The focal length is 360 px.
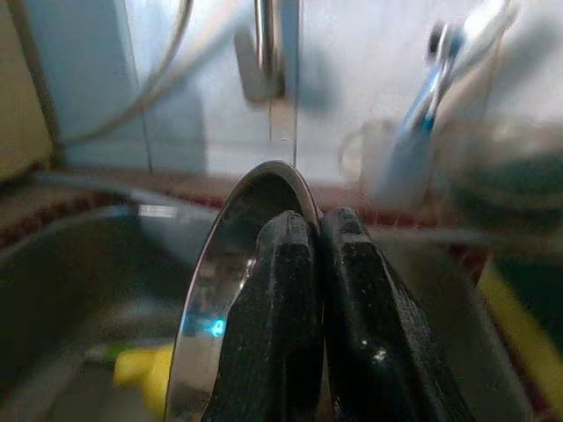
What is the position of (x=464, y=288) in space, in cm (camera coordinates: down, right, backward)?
(6.2, 13.6, -26.0)

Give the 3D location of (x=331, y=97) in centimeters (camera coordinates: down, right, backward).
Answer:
(-11.4, 5.4, -37.5)

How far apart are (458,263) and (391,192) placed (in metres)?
0.091

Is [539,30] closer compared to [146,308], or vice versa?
[539,30]

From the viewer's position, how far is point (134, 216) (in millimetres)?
383

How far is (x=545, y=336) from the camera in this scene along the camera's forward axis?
177 mm

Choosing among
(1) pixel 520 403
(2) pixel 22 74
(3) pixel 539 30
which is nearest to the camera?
(1) pixel 520 403

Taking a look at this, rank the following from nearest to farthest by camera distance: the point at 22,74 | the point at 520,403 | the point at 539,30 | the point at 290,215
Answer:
the point at 290,215 < the point at 520,403 < the point at 539,30 < the point at 22,74

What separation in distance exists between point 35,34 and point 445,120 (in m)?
0.457

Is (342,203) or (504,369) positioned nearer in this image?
(504,369)

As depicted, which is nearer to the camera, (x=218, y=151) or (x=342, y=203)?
(x=342, y=203)

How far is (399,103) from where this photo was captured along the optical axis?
0.363m

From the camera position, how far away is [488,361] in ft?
0.697

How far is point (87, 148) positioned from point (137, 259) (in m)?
0.173

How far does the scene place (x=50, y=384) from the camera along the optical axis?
33.9cm

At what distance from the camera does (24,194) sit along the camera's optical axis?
379 millimetres

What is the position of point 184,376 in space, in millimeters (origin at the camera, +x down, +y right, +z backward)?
(98, -54, -200)

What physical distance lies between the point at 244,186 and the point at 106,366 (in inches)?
11.93

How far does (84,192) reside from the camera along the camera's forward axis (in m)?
0.388

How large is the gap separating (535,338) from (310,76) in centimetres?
29.5

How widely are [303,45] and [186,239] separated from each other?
0.774ft

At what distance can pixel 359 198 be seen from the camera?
0.374m

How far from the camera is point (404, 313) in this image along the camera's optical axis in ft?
0.203
